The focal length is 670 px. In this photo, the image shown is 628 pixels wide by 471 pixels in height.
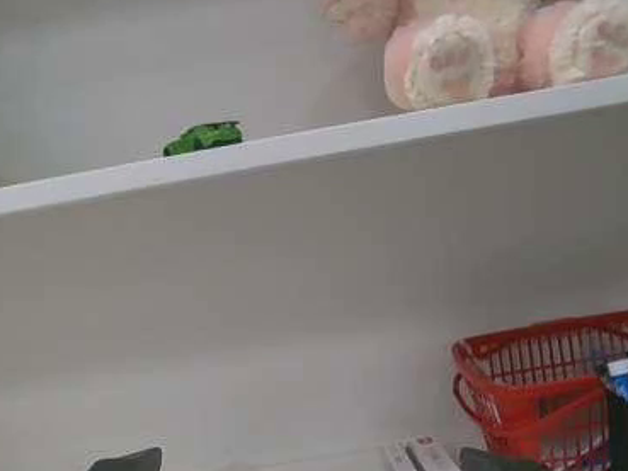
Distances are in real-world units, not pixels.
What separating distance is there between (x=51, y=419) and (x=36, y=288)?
0.15 metres

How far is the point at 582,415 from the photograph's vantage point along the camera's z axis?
21.74 inches

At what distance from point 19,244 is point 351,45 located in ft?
1.33

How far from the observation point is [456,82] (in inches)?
19.30

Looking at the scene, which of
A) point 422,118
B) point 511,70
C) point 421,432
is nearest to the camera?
point 422,118

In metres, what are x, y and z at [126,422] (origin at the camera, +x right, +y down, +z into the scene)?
(-0.211, 0.211, 0.726)

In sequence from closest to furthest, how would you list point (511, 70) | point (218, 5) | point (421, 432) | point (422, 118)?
point (422, 118), point (511, 70), point (218, 5), point (421, 432)

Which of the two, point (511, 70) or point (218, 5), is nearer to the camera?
point (511, 70)

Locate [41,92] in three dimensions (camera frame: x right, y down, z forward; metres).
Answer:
(-0.281, -0.146, 0.692)

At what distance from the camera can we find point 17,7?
0.68 meters

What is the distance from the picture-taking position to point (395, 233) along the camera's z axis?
717 millimetres

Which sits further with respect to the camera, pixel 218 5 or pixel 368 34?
pixel 218 5

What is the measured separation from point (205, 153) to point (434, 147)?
1.035ft

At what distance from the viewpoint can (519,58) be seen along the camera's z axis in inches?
21.87

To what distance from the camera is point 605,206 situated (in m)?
0.72

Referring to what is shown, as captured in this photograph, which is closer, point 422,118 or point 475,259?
point 422,118

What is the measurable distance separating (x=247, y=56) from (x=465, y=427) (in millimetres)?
460

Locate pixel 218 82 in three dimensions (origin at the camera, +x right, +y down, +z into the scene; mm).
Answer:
(-98, -154, 697)

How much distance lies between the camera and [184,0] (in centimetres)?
68.9

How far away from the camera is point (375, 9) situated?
56.9 centimetres

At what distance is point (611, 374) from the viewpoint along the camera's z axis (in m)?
0.52

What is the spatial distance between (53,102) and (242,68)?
198 mm

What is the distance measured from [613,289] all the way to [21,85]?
0.66m
